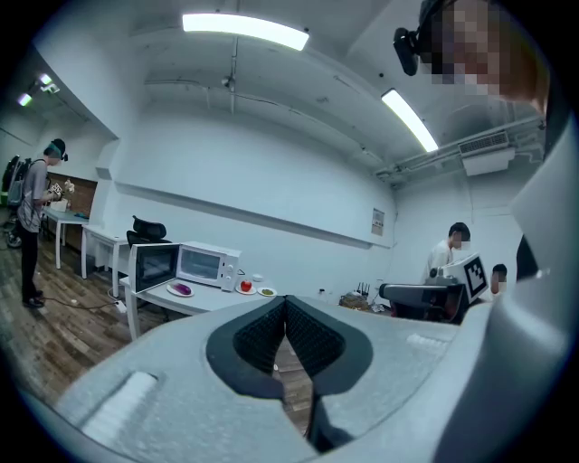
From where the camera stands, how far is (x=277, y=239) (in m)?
2.125

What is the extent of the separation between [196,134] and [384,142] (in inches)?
129.60

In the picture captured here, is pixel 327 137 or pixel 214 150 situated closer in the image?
pixel 214 150

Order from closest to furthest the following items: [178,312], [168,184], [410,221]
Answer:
1. [178,312]
2. [168,184]
3. [410,221]

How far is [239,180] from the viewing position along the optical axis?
1.851 metres

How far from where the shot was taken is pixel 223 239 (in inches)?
74.36

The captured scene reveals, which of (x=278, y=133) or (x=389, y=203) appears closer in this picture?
(x=278, y=133)

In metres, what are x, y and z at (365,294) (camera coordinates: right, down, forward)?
(1.633, 1.345, 2.482)

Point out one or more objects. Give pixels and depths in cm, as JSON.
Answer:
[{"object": "eggplant", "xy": [182, 289], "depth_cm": 62.8}]

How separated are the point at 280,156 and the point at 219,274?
6.346 ft

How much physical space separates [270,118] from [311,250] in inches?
94.85

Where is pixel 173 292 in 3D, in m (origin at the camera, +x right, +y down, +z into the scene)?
(-0.630, 0.346, 0.589)

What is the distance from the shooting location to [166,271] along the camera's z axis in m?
0.686

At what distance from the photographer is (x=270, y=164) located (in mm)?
1993

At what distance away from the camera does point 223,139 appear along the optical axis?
176.7 cm

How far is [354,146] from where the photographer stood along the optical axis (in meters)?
2.237

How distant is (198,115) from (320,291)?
3.780 meters

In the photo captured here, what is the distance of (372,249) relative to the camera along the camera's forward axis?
2.758 meters
